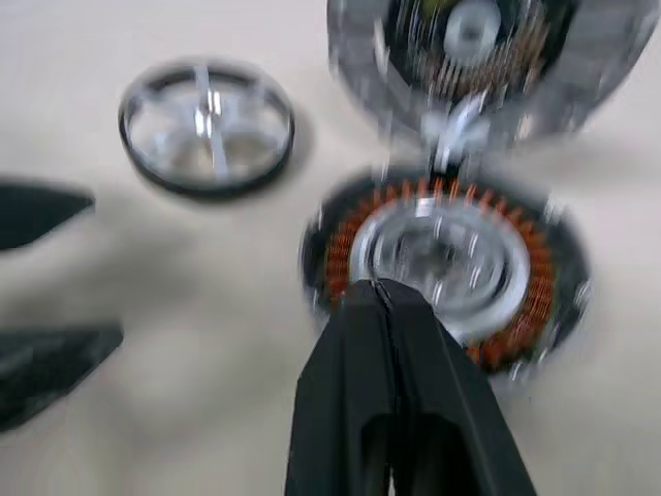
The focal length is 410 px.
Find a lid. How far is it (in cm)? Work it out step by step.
Location: (540, 62)
Opposite edges: (340, 75), (626, 75)
Size in pixels = 626 - 340 = 286 px
Actual size: about 8.8 cm
Depth = focal length * actual size / size in pixels = 410 * 8.8 / 286 = 12.6 cm
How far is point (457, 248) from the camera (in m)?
0.14
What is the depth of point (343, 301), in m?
0.08
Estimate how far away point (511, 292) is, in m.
0.13
